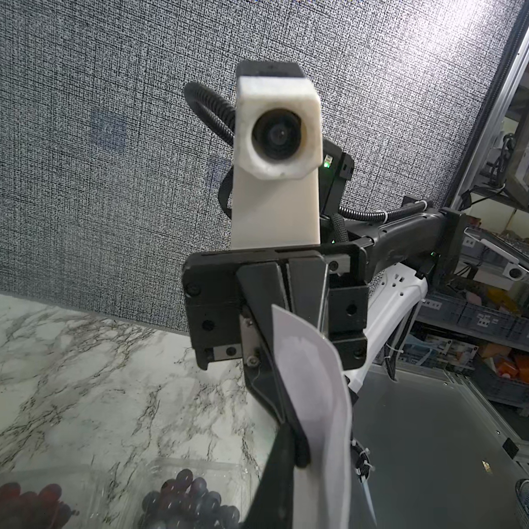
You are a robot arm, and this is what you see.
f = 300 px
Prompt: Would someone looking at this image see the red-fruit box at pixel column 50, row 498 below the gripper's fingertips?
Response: Yes.

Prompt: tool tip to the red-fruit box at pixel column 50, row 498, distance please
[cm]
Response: About 34 centimeters.

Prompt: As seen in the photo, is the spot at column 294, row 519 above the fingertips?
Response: No.

